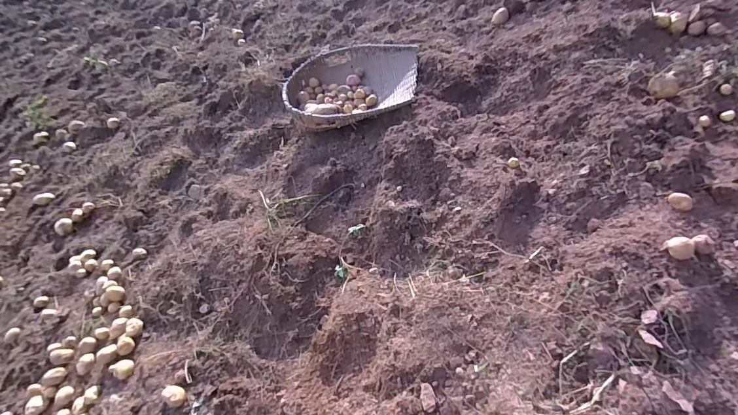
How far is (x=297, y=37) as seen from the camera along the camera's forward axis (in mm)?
2363

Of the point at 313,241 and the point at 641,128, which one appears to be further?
the point at 313,241

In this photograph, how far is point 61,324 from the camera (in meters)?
1.527

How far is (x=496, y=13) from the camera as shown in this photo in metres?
1.725

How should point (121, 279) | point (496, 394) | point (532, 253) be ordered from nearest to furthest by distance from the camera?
1. point (496, 394)
2. point (532, 253)
3. point (121, 279)

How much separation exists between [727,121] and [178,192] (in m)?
2.151

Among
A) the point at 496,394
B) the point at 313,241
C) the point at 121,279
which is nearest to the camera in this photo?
the point at 496,394

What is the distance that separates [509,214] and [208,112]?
6.093 feet

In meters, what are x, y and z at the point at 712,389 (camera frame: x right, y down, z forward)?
(0.679, 0.360, 0.727)

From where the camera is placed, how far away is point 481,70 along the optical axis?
151.9cm

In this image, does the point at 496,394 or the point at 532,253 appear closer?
the point at 496,394

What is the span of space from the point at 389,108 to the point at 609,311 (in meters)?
1.019

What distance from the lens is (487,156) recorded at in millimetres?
1208

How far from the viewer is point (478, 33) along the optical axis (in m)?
1.699

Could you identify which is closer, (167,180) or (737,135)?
(737,135)

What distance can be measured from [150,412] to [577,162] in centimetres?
150.0

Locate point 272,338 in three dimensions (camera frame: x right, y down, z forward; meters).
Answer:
(-0.317, 0.431, 1.211)

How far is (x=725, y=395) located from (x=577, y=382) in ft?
0.846

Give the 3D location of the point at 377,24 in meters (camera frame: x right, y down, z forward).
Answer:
(0.053, -1.091, 2.198)

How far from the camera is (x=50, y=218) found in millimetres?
2146

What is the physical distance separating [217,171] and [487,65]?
4.481 ft

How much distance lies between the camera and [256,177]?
1.690 m

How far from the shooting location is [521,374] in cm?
81.9
